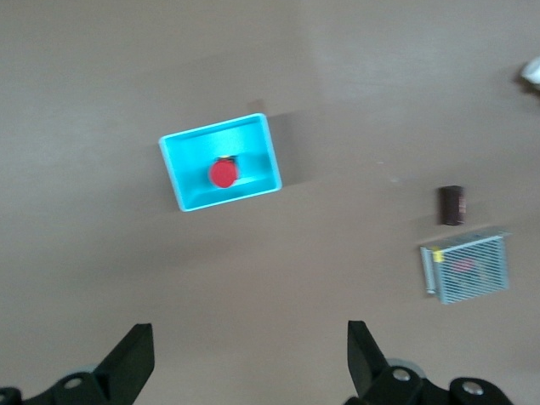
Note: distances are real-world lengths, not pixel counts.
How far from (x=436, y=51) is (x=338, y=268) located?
369 mm

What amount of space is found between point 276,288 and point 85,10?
0.51 meters

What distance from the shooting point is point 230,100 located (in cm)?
49.7

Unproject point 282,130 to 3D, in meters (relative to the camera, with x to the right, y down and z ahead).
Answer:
(0.020, -0.110, 0.508)

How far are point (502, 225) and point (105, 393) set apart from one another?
24.74 inches

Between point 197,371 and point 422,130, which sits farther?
point 197,371

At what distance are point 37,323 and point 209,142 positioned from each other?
17.55 inches

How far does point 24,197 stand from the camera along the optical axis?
527mm

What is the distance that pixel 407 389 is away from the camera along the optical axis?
0.316 ft

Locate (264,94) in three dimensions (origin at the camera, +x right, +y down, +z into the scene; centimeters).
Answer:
(-0.9, -16.1, 49.6)

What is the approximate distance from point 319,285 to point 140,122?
15.47 inches

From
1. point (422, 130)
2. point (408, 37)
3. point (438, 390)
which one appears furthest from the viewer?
point (422, 130)

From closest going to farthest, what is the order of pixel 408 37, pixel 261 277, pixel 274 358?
pixel 408 37, pixel 261 277, pixel 274 358

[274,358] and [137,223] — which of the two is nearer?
[137,223]

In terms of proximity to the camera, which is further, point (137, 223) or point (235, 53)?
point (137, 223)

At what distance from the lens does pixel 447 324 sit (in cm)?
59.1

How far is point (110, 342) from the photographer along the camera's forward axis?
1.933 ft

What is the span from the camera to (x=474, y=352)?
0.60 meters

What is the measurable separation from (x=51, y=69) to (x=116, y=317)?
0.41 meters

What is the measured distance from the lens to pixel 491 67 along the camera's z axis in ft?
1.61

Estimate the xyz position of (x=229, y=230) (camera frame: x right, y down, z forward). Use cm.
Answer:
(-6.7, 4.6, 54.5)

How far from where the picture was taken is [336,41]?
48.0 centimetres

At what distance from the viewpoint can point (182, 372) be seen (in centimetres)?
60.6
